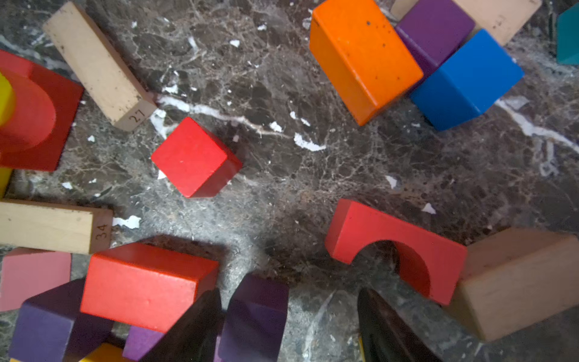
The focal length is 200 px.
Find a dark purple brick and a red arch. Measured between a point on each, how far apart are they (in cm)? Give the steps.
Dark purple brick: pixel (256, 315), depth ≈ 10.3 cm
Red arch: pixel (433, 257), depth ≈ 10.0 cm
Difference across the image ≈ 9.2 cm
Depth difference = 10.3 - 10.0 = 0.3 cm
Total distance = √(difference across the image² + depth difference²) = √(9.2² + 0.3²) = 9.2 cm
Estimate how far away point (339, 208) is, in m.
0.119
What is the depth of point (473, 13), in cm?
10.4
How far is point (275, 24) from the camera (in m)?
0.135
